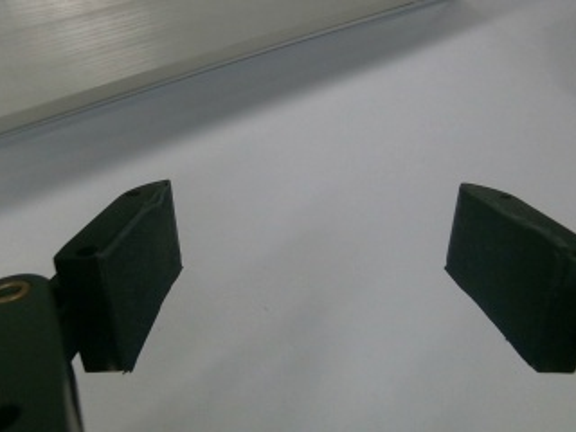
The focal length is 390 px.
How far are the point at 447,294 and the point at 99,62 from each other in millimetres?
231

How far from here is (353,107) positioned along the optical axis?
0.26m

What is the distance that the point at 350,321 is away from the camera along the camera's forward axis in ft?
0.58

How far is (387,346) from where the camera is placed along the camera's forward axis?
0.17 m

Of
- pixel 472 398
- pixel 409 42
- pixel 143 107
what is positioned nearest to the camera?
pixel 472 398

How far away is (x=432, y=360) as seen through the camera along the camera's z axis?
173 millimetres

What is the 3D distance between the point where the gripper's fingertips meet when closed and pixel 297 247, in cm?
8.9

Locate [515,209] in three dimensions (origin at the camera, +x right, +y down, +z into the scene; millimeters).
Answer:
(52, -1, 89)

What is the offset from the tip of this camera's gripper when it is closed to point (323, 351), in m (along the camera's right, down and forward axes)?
(0.010, 0.063, 0.061)

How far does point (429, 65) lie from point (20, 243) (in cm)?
28.4

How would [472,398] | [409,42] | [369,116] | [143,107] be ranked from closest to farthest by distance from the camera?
[472,398] → [143,107] → [369,116] → [409,42]

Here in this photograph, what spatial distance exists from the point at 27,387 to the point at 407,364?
15.4cm

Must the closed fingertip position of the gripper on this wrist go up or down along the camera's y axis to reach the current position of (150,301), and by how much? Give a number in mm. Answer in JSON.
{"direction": "down", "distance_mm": 24}

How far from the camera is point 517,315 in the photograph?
0.09 meters

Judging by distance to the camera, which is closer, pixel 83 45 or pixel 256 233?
pixel 256 233

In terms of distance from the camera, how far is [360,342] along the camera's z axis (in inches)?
6.81

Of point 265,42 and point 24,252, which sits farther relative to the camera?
point 265,42

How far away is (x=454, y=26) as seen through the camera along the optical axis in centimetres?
32.7

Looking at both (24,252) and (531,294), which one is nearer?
(531,294)

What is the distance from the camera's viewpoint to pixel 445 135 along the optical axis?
254 millimetres

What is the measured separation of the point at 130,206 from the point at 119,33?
0.665 feet

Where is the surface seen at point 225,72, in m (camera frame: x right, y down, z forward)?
(-0.041, -0.094, 0.256)

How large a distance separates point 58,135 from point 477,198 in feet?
0.69

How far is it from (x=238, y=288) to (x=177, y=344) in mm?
35

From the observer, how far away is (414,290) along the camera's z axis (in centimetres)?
19.1

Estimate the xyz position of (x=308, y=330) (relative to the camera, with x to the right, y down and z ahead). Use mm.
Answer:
(9, 50, 173)

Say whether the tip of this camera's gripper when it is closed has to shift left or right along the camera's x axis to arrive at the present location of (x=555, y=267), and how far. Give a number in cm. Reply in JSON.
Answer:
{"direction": "right", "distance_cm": 4.7}
